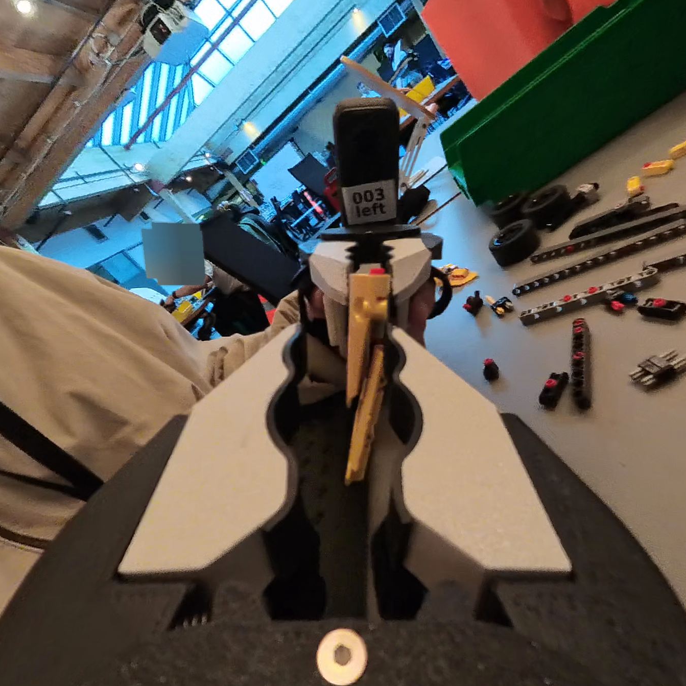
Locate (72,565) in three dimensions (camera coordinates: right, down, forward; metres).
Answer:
(-0.042, 0.035, 0.062)

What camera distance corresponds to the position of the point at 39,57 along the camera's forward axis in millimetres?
4294

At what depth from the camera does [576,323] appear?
0.851 ft

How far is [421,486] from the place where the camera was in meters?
0.074

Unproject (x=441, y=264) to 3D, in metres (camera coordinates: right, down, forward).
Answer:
(0.125, -0.096, 0.531)

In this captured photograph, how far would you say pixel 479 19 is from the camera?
71.5cm

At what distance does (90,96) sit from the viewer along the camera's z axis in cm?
450.6

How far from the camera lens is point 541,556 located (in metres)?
0.062

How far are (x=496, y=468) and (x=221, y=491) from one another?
5.2 cm

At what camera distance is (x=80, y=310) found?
14.01 inches

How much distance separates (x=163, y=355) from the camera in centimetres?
38.0

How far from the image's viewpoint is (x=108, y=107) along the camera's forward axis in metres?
4.746

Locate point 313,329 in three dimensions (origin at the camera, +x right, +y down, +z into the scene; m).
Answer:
(-0.024, -0.008, 0.336)
